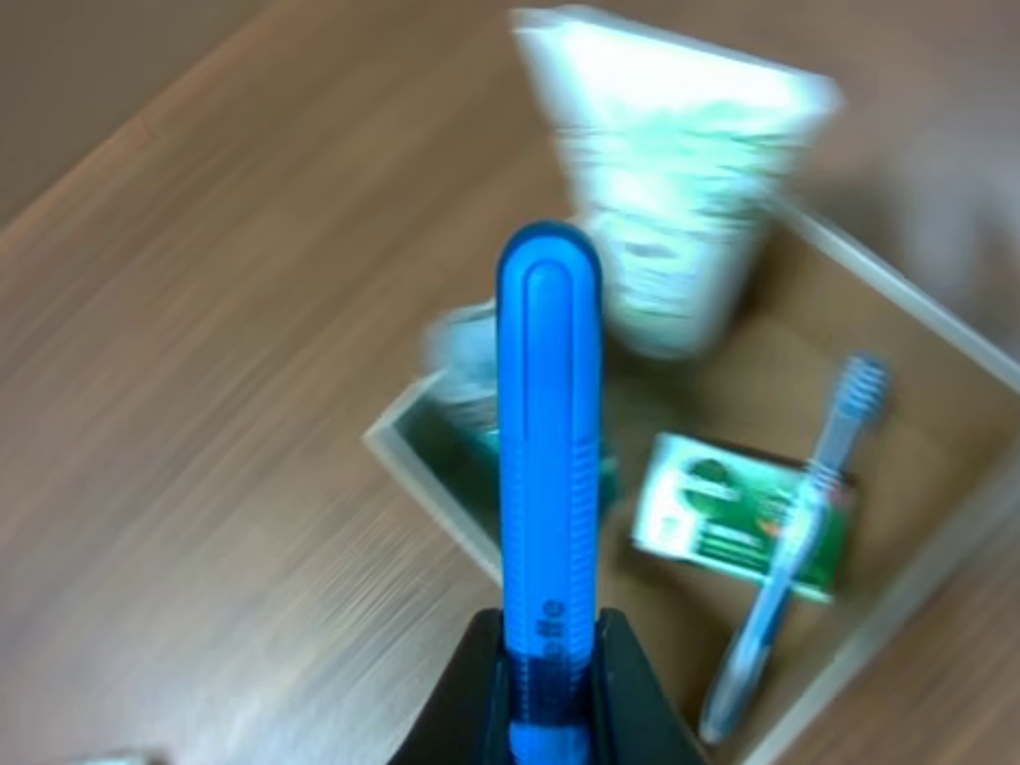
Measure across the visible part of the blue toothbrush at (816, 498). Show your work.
Physical span ≈ 18.5 cm
Edge pixels: (716, 741), (873, 360)
Span in pixels = √((873 − 716)² + (741 − 360)²) = 412 px
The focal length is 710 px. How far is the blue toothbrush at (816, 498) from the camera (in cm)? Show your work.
Depth = focal length × physical span ÷ span in pixels = 710 × 18.5 ÷ 412 = 31.9 cm
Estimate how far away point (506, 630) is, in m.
0.08
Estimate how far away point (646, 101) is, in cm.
19.7
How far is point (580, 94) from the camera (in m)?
0.21
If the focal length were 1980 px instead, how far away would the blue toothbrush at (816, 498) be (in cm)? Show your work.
Depth = focal length × physical span ÷ span in pixels = 1980 × 18.5 ÷ 412 = 88.9 cm
